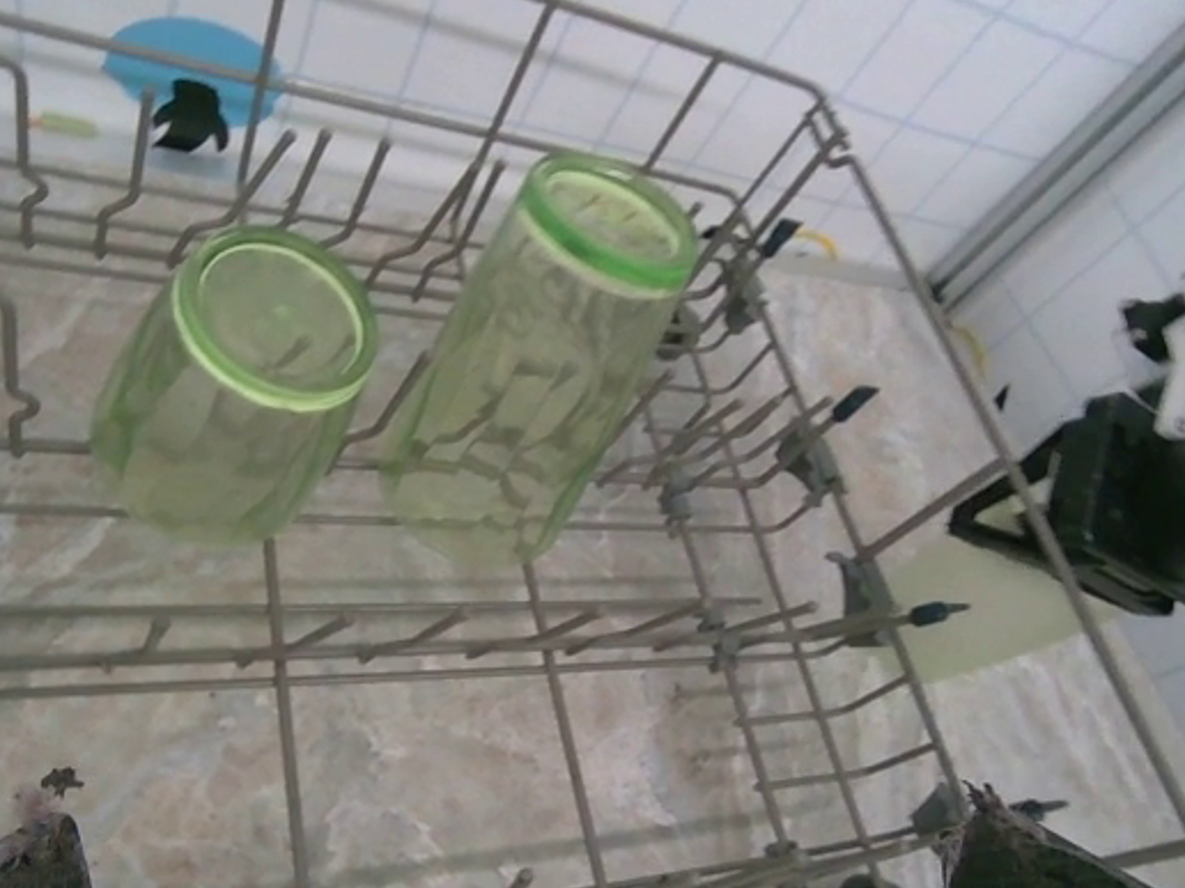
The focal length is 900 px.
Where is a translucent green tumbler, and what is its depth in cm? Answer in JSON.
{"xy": [223, 409], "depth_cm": 26.3}
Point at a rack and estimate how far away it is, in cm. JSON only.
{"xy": [3, 230], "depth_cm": 39.6}
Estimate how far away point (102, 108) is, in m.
0.48
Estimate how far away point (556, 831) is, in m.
0.37
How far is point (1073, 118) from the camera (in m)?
0.67
